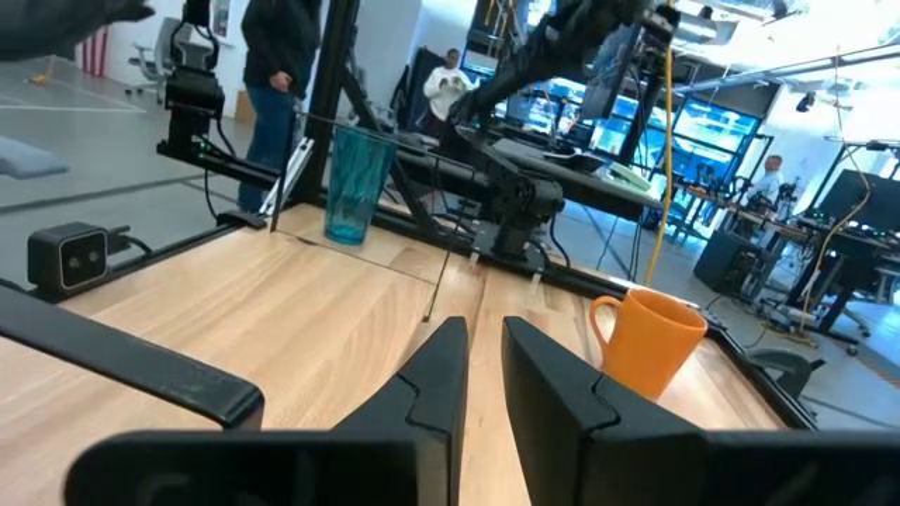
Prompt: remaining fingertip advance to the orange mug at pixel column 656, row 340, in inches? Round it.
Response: roughly 12 inches

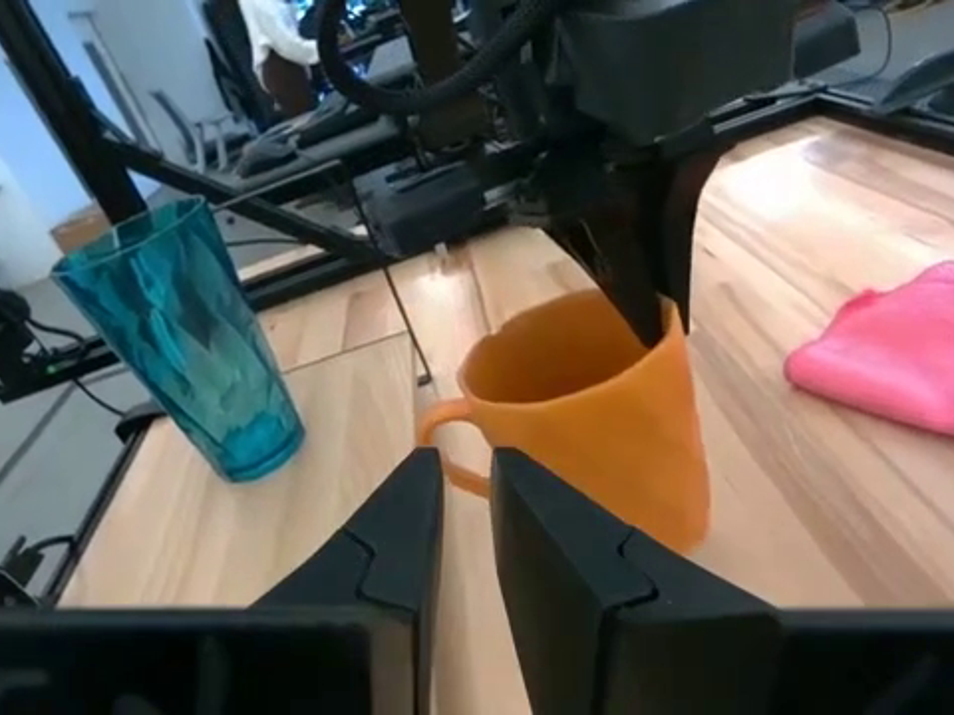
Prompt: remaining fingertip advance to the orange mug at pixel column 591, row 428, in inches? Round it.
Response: roughly 4 inches

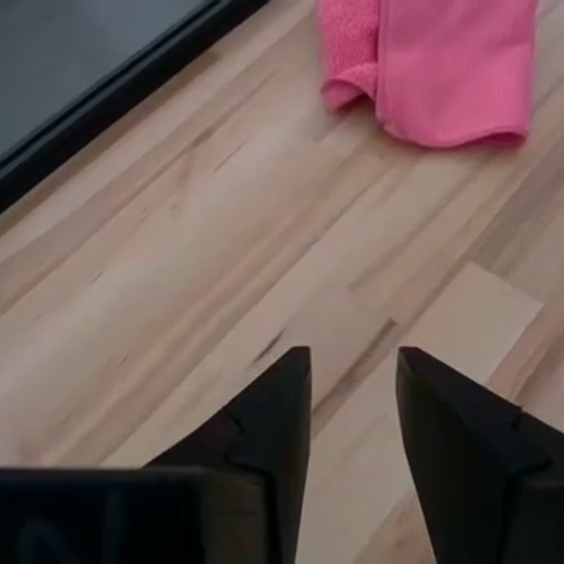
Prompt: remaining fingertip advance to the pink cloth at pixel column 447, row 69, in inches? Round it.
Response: roughly 9 inches

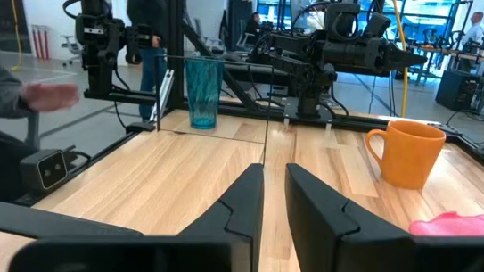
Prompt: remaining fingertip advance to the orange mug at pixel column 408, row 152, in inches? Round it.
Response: roughly 13 inches

